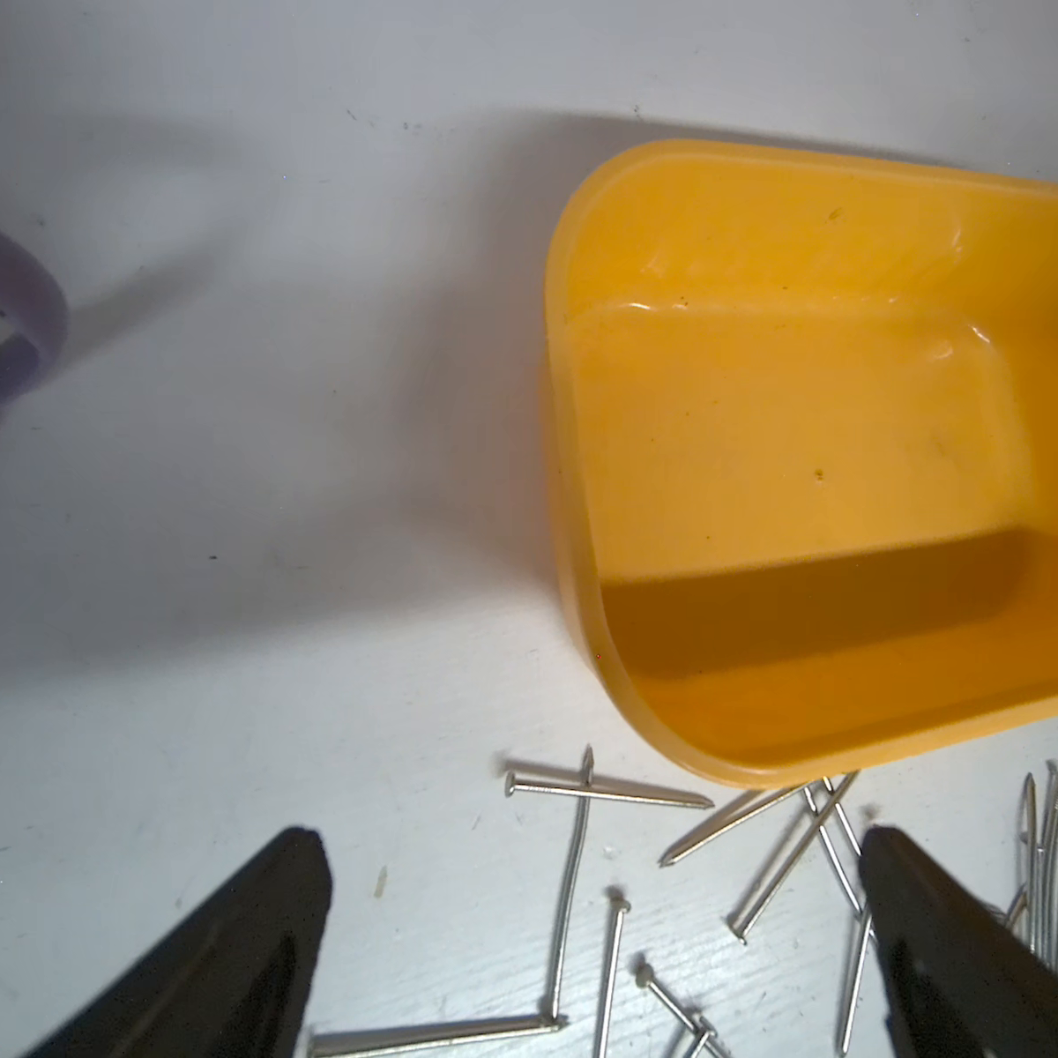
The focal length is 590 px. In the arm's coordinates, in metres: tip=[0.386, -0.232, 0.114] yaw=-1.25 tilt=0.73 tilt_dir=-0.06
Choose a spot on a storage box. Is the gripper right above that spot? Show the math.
Storage box: at (860, 458)
Going straight down, the gripper lands at: (500, 749)
Error right in the image ≈ 0.144 m
Error up in the image ≈ 0.101 m
Image right, in the arm's axes = (cos(yaw), sin(yaw)) = (cos(-1.25), sin(-1.25)) = (0.315, -0.949)
Image up, in the arm's axes = (-sin(yaw), cos(yaw)) = (0.949, 0.315)
Move = error right × image right + error up × image up = 0.144 × (0.315, -0.949) + 0.101 × (0.949, 0.315) = (0.141, -0.105) m
Target = tip + move = (0.386, -0.232) + (0.141, -0.105) = (0.527, -0.337) m
Distance to move = √(0.141² + (-0.105)²) = 0.176 m
Lined up (within 0.02 m)? 0.176 ≥ 0.02, so no
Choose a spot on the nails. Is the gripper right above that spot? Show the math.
Nails: at (608, 795)
Going straight down, the gripper lands at: (500, 749)
Error right in the image ≈ 0.035 m
Error up in the image ≈ -0.015 m
Image right, in the arm's axes = (cos(yaw), sin(yaw)) = (cos(-1.25), sin(-1.25)) = (0.315, -0.949)
Image up, in the arm's axes = (-sin(yaw), cos(yaw)) = (0.949, 0.315)
Move = error right × image right + error up × image up = 0.035 × (0.315, -0.949) + (-0.015) × (0.949, 0.315) = (-0.003, -0.038) m
Target = tip + move = (0.386, -0.232) + (-0.003, -0.038) = (0.383, -0.270) m
Distance to move = √((-0.003)² + (-0.038)²) = 0.038 m
Lined up (within 0.02 m)? 0.038 ≥ 0.02, so no
